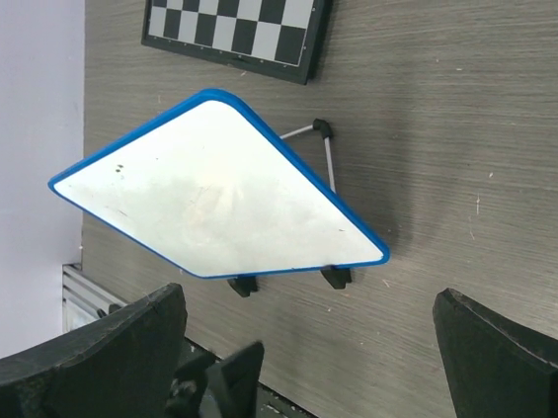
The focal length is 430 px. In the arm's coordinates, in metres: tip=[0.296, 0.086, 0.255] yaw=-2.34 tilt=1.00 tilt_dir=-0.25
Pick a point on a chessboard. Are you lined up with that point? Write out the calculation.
Chessboard: pixel (257, 35)
Going straight down, the gripper lands at: (499, 251)
Offset right in the picture: about -0.242 m
Offset up in the picture: about 0.223 m
Picture right, in the arm's axes = (cos(yaw), sin(yaw)) = (cos(-2.34), sin(-2.34)) = (-0.696, -0.718)
Picture up, in the arm's axes = (-sin(yaw), cos(yaw)) = (0.718, -0.696)
Move = offset right * picture right + offset up * picture up = -0.242 * (-0.696, -0.718) + 0.223 * (0.718, -0.696) = (0.329, 0.019) m
Goal = tip + move = (0.296, 0.086) + (0.329, 0.019) = (0.625, 0.105) m
Length of the move = sqrt(0.329^2 + 0.019^2) = 0.330 m
Lined up (within 0.02 m)? 0.330 >= 0.02, so no
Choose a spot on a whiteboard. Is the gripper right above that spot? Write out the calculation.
Whiteboard: pixel (201, 187)
Going straight down, the gripper lands at: (499, 251)
Offset right in the picture: about -0.195 m
Offset up in the picture: about 0.052 m
Picture right, in the arm's axes = (cos(yaw), sin(yaw)) = (cos(-2.34), sin(-2.34)) = (-0.696, -0.718)
Picture up, in the arm's axes = (-sin(yaw), cos(yaw)) = (0.718, -0.696)
Move = offset right * picture right + offset up * picture up = -0.195 * (-0.696, -0.718) + 0.052 * (0.718, -0.696) = (0.173, 0.104) m
Goal = tip + move = (0.296, 0.086) + (0.173, 0.104) = (0.469, 0.190) m
Length of the move = sqrt(0.173^2 + 0.104^2) = 0.202 m
Lined up (within 0.02 m)? 0.202 >= 0.02, so no
